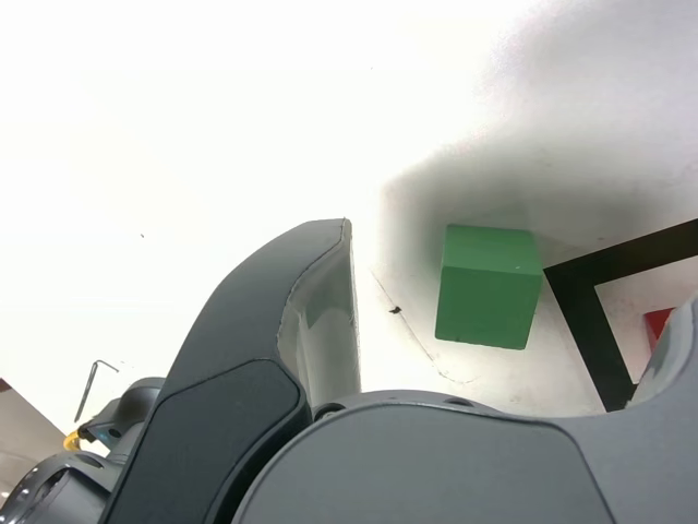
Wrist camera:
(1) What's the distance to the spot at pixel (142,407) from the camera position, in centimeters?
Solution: 32.3 cm.
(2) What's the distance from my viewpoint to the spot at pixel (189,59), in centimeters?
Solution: 19.7 cm.
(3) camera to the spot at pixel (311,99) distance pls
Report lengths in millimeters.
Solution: 193 mm.
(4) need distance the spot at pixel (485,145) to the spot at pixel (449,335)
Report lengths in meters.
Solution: 0.085 m.
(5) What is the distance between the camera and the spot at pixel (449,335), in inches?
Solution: 7.6 in.
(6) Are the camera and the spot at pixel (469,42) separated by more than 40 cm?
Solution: No.
